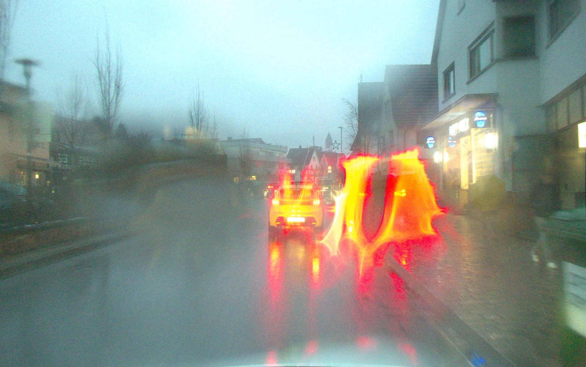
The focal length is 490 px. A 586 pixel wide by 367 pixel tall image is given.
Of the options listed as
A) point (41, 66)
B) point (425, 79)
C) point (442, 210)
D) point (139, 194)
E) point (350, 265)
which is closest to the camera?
point (350, 265)

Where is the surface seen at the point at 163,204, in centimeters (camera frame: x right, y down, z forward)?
(-550, 94, 2019)

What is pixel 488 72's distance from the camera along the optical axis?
1584 cm

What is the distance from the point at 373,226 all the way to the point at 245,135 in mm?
48157

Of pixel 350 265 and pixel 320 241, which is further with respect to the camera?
pixel 320 241

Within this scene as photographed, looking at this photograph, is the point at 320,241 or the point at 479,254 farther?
the point at 320,241

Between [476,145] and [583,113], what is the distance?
22.5 ft

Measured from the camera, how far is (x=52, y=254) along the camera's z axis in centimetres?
935

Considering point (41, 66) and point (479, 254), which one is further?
point (41, 66)

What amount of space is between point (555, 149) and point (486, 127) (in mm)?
2278

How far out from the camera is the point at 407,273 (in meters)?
8.25

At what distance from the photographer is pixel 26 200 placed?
450 inches

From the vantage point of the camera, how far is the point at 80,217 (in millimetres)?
12717

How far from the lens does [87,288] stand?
7108 millimetres

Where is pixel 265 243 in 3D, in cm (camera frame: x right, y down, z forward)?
(-80, 147, 1214)

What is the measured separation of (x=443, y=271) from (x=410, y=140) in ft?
89.9

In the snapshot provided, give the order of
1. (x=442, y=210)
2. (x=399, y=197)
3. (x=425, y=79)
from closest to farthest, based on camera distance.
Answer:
1. (x=399, y=197)
2. (x=442, y=210)
3. (x=425, y=79)

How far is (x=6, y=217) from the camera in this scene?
10911 millimetres

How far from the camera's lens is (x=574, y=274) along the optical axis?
312cm

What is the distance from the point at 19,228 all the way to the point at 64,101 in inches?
596

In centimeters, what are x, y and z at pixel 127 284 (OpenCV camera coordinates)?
(-252, 147, 730)

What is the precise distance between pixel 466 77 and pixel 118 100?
12422mm

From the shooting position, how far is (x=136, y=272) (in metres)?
8.30
